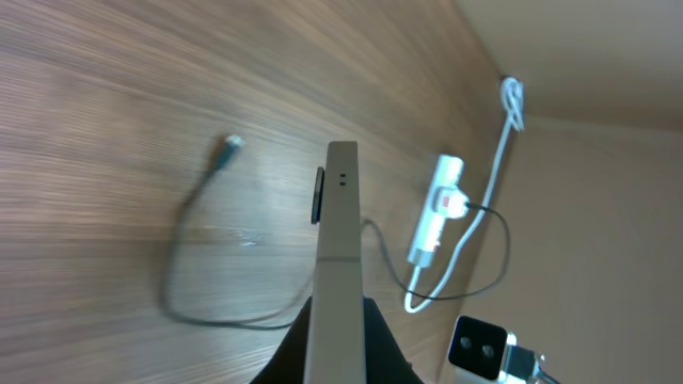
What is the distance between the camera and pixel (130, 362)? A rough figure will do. Pixel (130, 362) sits about 11 inches away.
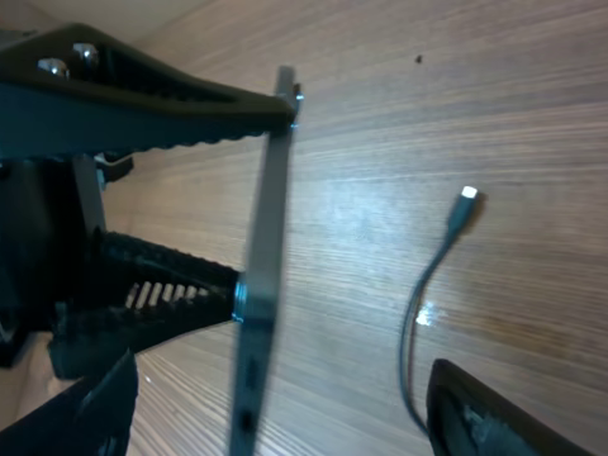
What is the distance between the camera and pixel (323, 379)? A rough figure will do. Pixel (323, 379) sits about 13 inches away.
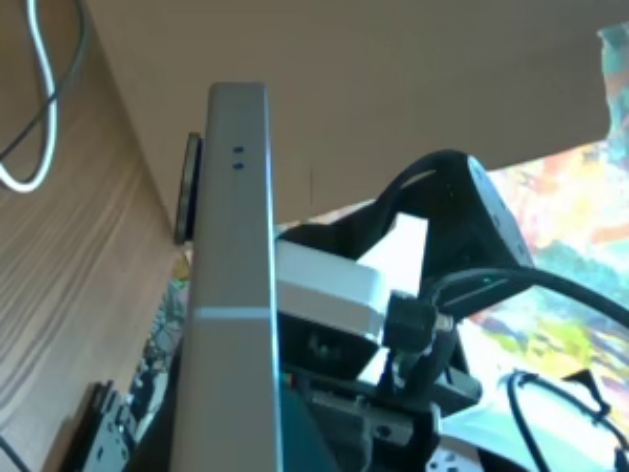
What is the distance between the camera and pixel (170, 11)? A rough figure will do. Pixel (170, 11) sits about 35 inches away.
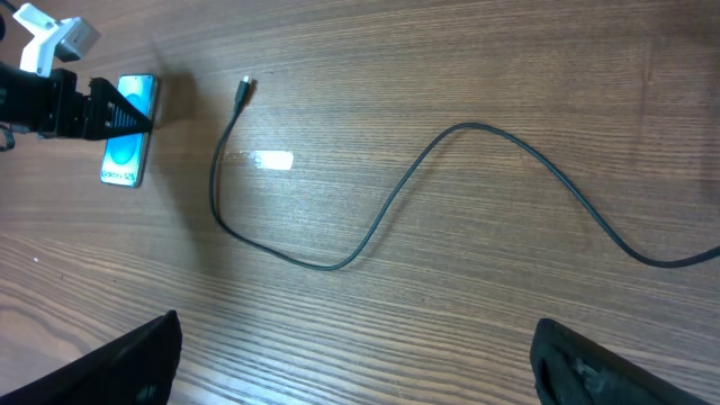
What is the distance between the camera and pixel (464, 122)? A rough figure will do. Pixel (464, 122) sits about 12 inches away.
